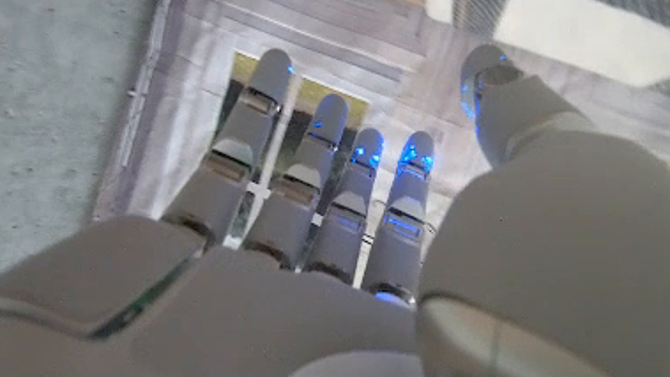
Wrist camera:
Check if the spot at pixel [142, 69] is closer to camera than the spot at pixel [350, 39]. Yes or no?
No.

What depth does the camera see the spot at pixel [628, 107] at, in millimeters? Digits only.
323

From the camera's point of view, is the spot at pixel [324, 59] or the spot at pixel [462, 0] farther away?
spot at pixel [324, 59]

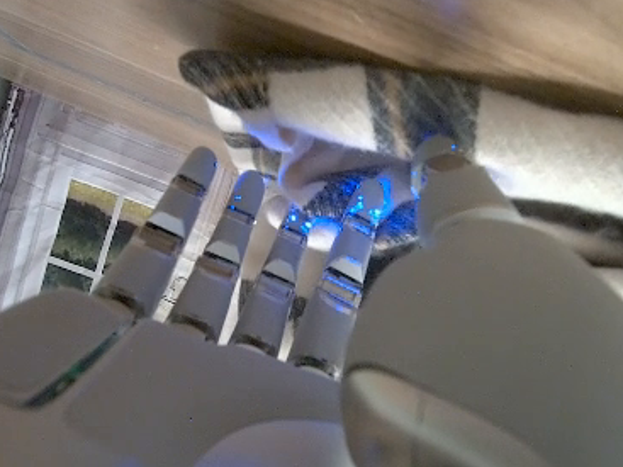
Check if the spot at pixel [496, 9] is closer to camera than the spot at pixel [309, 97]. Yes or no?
Yes.

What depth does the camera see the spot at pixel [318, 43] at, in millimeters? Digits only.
138

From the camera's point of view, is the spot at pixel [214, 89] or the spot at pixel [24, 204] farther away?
spot at pixel [24, 204]

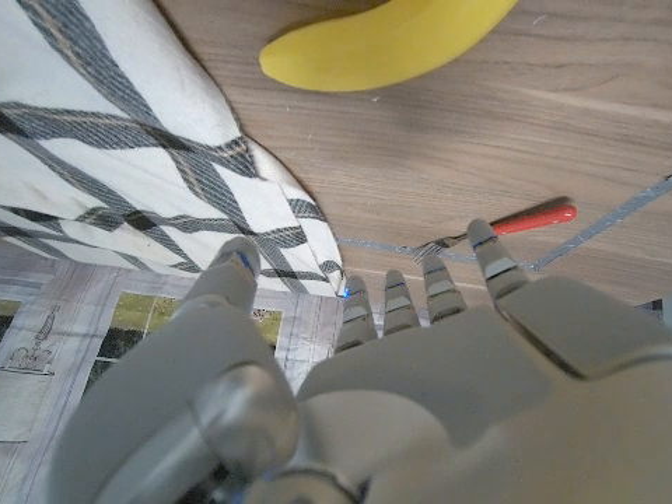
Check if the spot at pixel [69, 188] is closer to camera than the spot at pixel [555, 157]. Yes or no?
No.

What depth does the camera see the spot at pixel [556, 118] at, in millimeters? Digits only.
204

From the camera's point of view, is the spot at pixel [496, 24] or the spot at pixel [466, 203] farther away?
spot at pixel [466, 203]

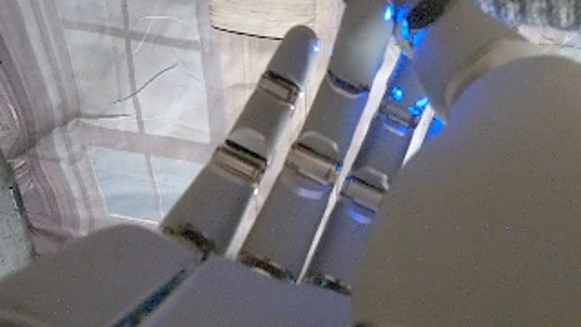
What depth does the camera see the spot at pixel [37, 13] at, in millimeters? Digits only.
535

